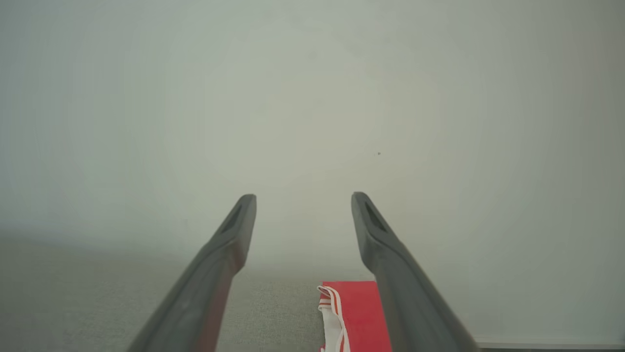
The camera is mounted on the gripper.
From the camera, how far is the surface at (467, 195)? Around 49.2 cm.
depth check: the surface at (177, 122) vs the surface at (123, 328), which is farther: The surface at (177, 122).
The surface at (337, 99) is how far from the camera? Around 44.6 cm.
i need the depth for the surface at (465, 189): Around 49.0 cm.
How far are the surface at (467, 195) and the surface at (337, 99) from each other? Around 32.9 cm.
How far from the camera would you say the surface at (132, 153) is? Around 48.0 cm.
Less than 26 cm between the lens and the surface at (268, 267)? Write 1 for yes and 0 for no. 0
